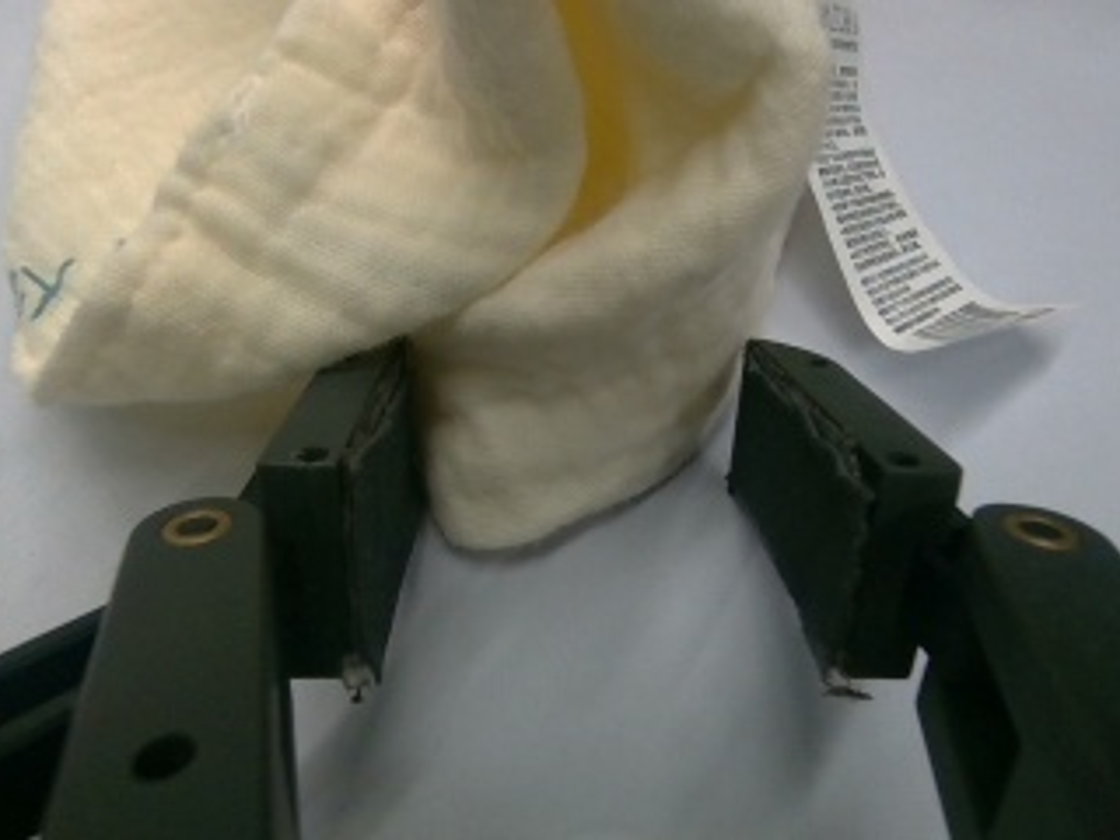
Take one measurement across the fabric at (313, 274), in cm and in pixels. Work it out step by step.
True size ~ 10.1 cm
Endpoints: (12, 274), (768, 274)
Apparent size = 768 - 12 = 756 px
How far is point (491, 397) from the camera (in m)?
0.09
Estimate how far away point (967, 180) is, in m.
0.14
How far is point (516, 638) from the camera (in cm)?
10.0
